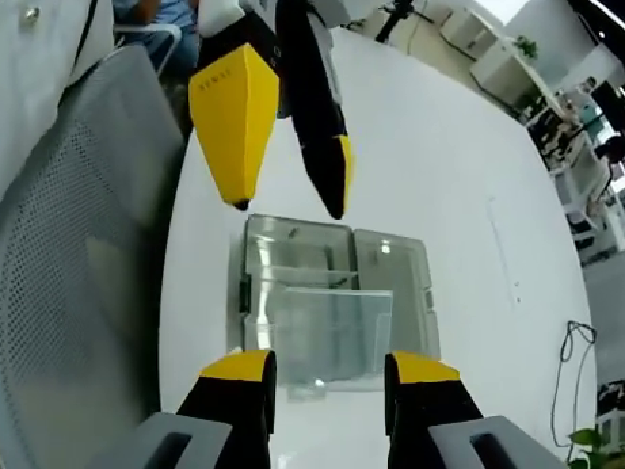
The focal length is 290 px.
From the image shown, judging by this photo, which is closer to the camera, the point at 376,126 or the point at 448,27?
the point at 376,126

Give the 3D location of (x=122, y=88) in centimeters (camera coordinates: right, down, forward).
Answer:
(-17.9, -13.2, 19.8)

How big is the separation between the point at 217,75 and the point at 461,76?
3.903 meters

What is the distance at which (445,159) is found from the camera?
52.7 centimetres

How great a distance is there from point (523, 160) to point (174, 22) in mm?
1287

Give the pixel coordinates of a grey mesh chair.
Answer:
(72, 288)

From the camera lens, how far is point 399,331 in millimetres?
310

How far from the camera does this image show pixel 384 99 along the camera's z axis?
1.742ft

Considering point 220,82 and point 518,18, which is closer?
point 220,82

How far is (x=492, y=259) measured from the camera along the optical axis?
0.464 m

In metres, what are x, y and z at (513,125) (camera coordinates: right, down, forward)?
(0.779, -0.426, 0.863)

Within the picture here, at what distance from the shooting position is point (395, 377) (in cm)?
8.7

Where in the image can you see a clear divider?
(321,334)

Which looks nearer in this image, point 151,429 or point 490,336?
point 151,429

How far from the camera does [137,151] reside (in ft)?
0.810

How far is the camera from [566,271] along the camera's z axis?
1.985 ft

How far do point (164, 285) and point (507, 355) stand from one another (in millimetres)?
532

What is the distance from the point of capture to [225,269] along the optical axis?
0.950 feet

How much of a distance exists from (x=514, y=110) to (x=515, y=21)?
7.280ft
